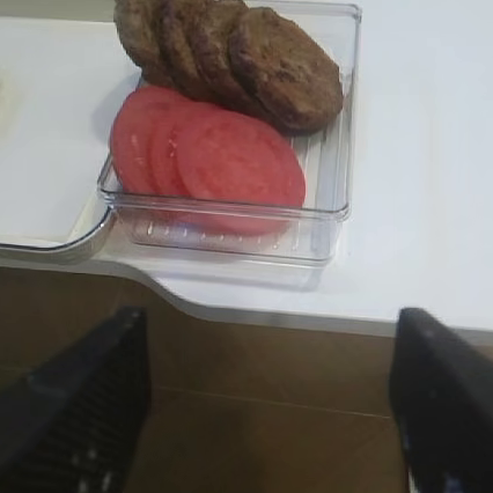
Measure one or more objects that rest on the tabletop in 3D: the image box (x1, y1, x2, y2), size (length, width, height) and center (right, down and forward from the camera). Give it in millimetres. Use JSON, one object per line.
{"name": "clear plastic container", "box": [98, 1, 361, 266], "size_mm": [191, 134, 48], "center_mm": [3, -81, 359]}

